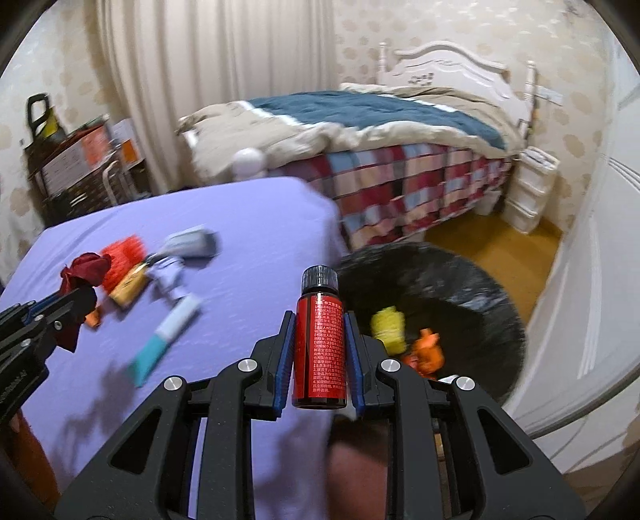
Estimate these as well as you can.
Input: What's the depth of the spot at (209, 440) in this frame? Answer in cm. Number only.
Output: 4.5
Input: What's the depth of the spot at (443, 171) in this frame? Answer in cm. Number only.
Output: 81.4
Input: What's the depth of the spot at (452, 324) in this frame? Answer in cm. Number only.
Output: 32.5
Input: What's the depth of the spot at (406, 274) in this frame? Answer in cm. Number only.
Output: 37.2
Input: What's the depth of the spot at (501, 112) in this frame? Answer in cm. Number only.
Output: 112.7
